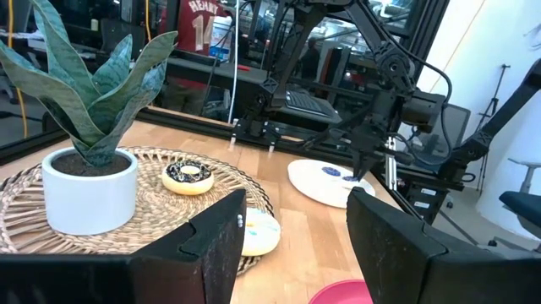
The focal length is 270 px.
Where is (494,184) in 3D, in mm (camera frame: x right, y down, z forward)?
(2189, 291, 2666)

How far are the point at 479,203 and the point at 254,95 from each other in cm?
306.0

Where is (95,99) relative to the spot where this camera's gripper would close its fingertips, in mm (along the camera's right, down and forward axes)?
(-195, -77, 172)

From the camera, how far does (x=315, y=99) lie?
1354 millimetres

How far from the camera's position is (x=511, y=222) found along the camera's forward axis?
95.48 inches

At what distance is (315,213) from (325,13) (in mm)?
455

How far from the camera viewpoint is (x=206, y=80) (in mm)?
1052

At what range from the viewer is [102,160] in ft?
1.075

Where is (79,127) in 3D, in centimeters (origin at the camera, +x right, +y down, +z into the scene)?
(-19.8, -2.8, 27.8)

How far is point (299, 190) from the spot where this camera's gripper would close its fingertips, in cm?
44.8

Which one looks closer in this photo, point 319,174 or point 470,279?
point 470,279

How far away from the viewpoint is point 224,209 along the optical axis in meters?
0.083

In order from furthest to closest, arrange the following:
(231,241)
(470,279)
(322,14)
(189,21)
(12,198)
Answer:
1. (189,21)
2. (322,14)
3. (12,198)
4. (231,241)
5. (470,279)

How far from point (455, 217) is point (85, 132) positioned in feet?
10.332

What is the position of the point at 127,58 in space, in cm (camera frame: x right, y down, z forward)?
(-16.7, -11.1, 31.2)

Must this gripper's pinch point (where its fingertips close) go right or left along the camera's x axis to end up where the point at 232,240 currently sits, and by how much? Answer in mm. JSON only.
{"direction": "left", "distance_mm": 22}

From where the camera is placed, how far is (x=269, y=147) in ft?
2.525

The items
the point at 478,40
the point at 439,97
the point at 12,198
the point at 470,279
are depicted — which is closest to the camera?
the point at 470,279

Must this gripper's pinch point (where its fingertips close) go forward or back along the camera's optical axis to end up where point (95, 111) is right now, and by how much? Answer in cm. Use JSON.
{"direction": "forward", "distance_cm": 16.2}

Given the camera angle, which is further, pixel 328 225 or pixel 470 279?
pixel 328 225

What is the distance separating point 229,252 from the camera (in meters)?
0.076

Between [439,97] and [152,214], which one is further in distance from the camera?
[439,97]

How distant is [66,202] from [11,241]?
0.066 meters

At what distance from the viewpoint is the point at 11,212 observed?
0.323 metres

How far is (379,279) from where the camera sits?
0.081 meters

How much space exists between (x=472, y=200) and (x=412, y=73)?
10.982ft

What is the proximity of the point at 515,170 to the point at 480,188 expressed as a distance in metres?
0.604
